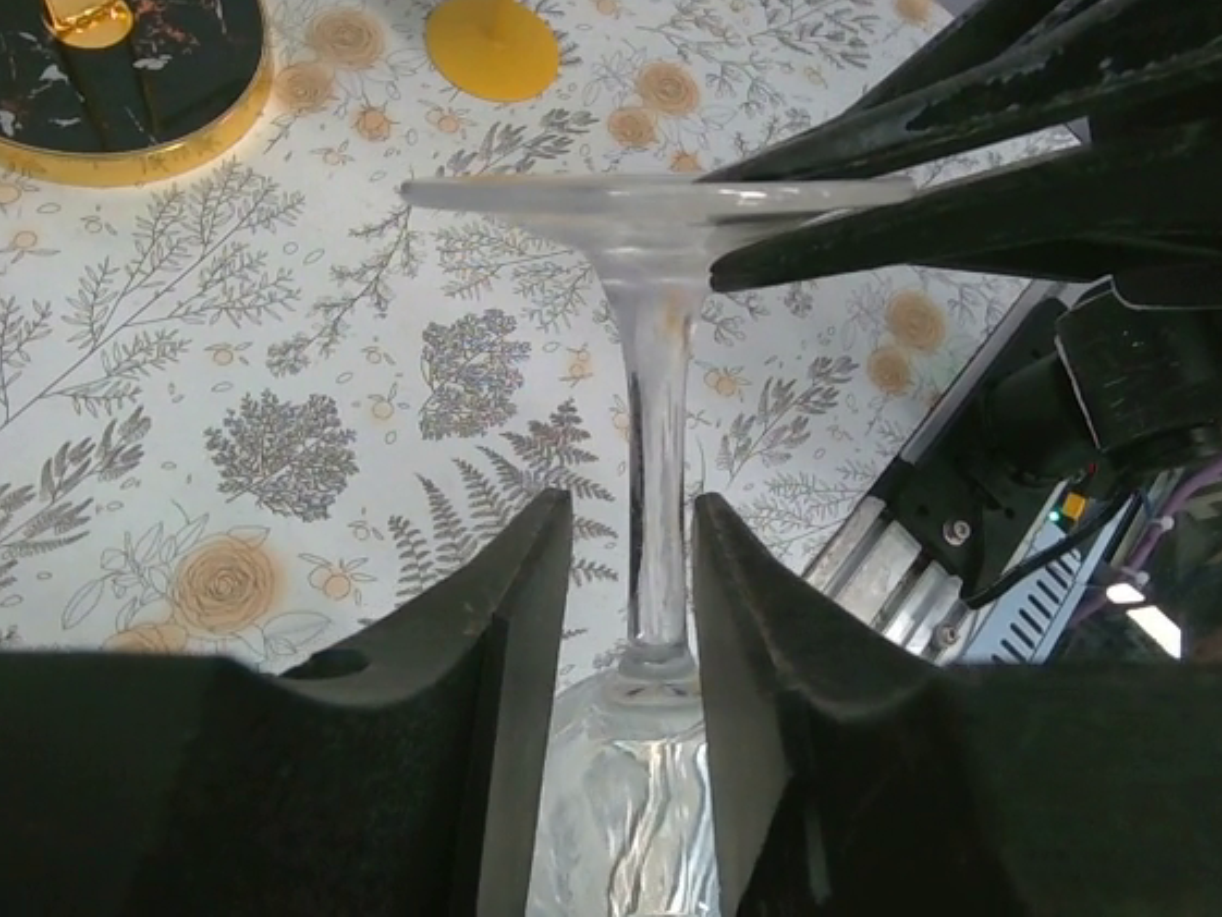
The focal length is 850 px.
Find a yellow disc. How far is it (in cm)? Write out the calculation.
Position in the image: (489, 44)
Edge pixels: (428, 29), (558, 67)
Apparent size = √((558 - 428)² + (67 - 29)²) = 135 px
Real size ≈ 7.4 cm
Distance = focal length × real size / apparent size = 850 × 7.4 / 135 = 46.6 cm
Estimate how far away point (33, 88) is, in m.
0.367
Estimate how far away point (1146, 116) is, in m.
0.092
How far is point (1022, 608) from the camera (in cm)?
45.7
